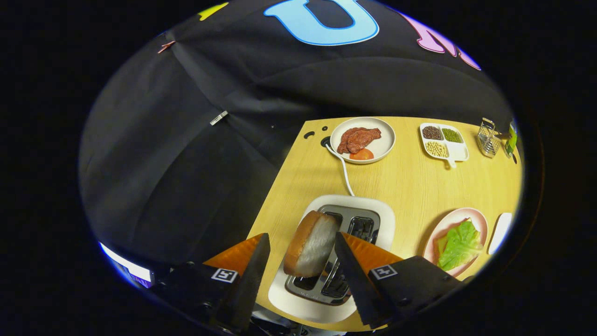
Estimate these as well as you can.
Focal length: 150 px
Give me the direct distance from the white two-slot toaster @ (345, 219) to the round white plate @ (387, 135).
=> Straight line: 37.3 cm.
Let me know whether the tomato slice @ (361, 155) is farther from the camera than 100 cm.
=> No.
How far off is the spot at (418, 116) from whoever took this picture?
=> It's roughly 42.3 cm from the lens.
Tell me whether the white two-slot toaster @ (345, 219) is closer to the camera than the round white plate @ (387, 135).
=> Yes.
